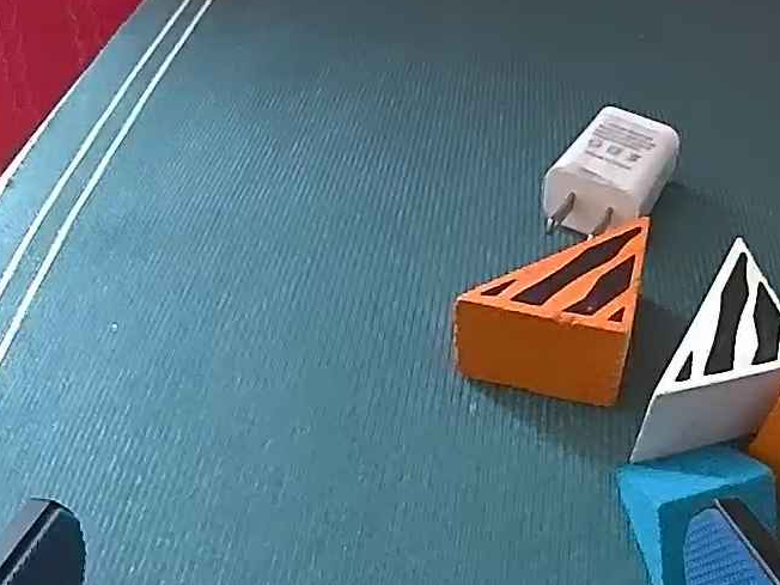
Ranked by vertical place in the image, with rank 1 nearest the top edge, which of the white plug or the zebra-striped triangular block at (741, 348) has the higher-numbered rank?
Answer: The zebra-striped triangular block.
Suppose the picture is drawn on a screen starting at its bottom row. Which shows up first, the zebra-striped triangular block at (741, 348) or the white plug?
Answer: The zebra-striped triangular block.
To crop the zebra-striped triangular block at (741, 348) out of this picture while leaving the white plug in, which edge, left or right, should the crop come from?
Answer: Right.
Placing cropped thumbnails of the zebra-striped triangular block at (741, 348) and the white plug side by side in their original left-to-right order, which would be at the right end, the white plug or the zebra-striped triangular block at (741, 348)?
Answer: The zebra-striped triangular block.
